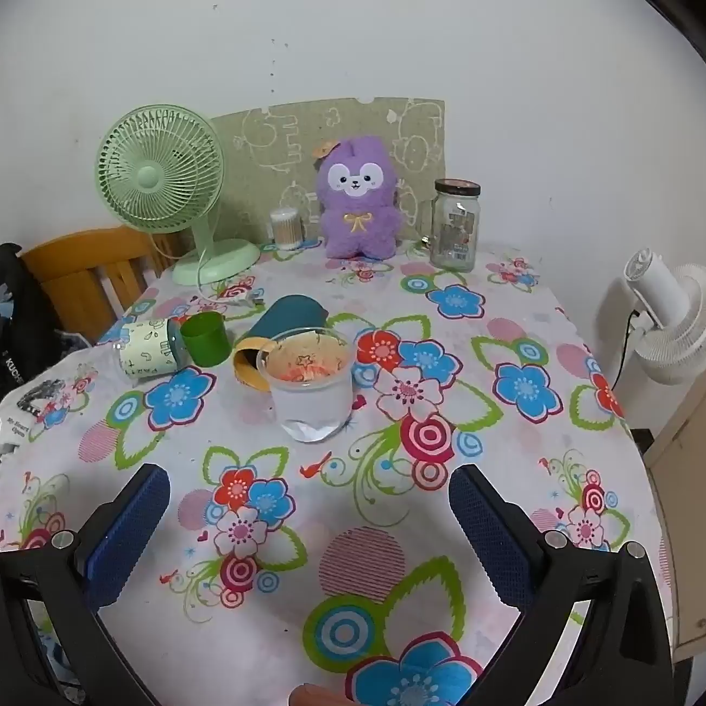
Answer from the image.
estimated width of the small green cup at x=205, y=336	4.9 cm
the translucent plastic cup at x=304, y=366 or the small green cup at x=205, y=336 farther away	The small green cup
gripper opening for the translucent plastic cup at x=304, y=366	6.3 cm
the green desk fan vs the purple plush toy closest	The green desk fan
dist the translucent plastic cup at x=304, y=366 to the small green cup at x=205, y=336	12.5 cm
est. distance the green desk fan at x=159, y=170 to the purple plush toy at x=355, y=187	30.2 cm
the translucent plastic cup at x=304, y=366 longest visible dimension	9.2 cm
